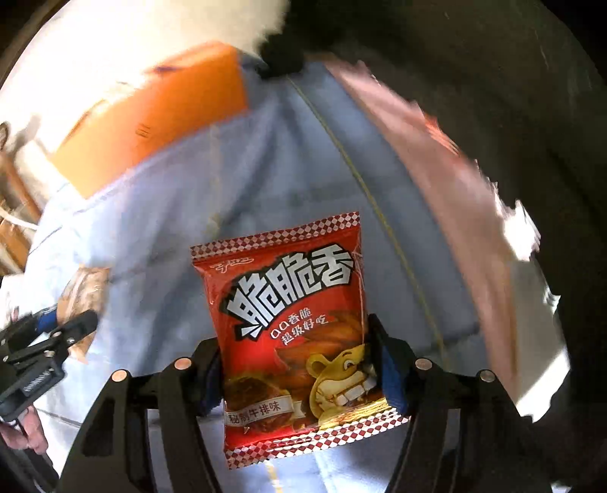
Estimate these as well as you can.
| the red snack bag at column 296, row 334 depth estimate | 9 cm |
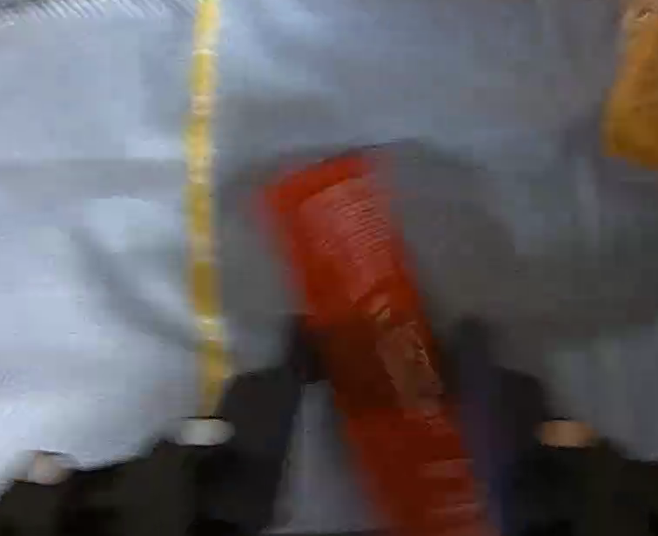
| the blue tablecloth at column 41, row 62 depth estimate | 14 cm |
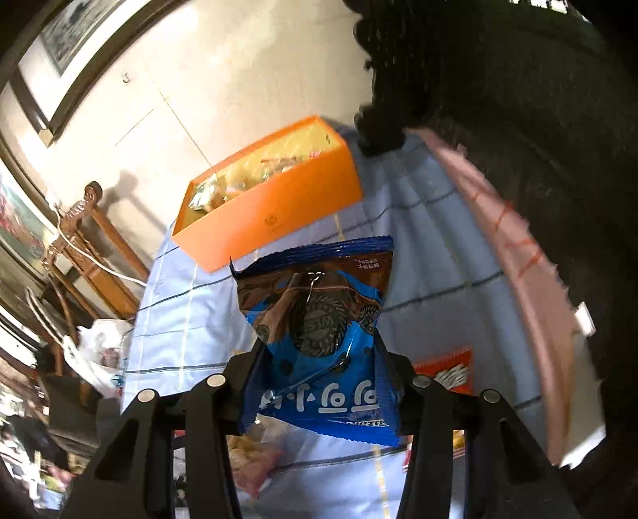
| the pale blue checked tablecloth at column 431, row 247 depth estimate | 33 cm |
